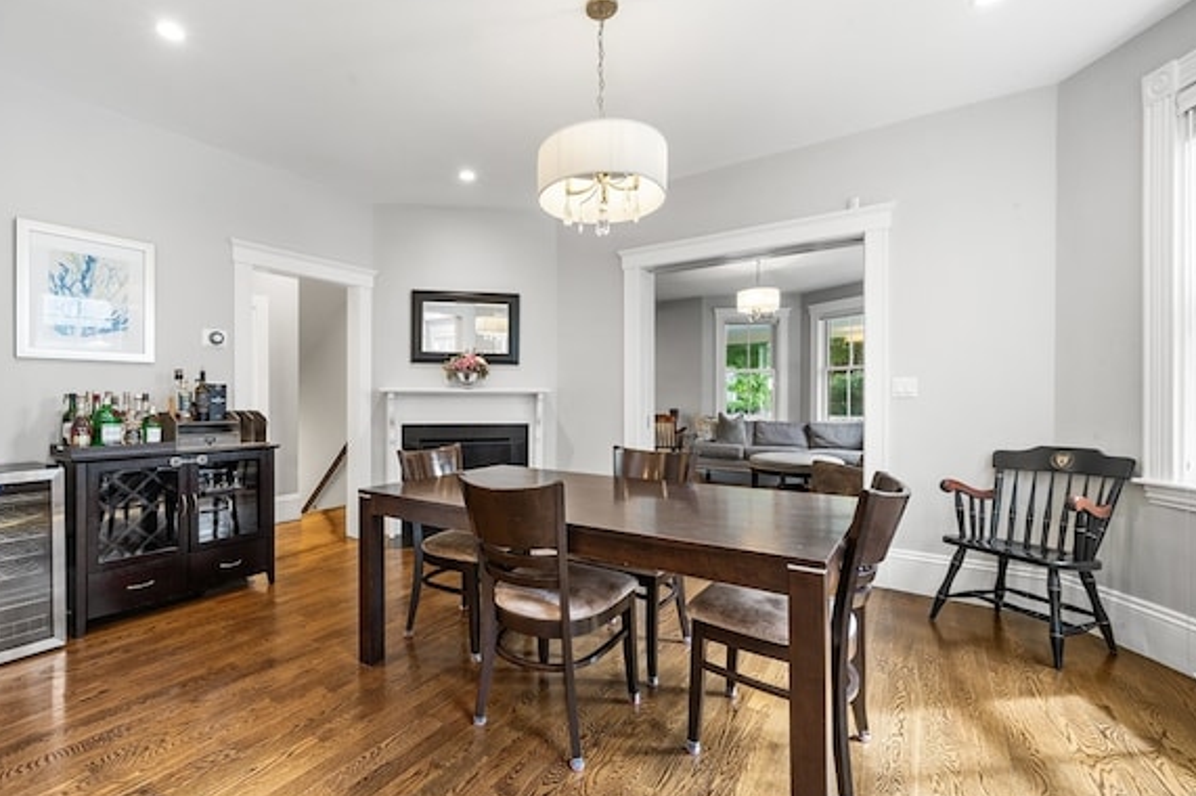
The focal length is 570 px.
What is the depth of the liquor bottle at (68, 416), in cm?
289.1
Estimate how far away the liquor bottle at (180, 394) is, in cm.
336.9
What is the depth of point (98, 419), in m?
2.930
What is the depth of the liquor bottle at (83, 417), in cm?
286.4
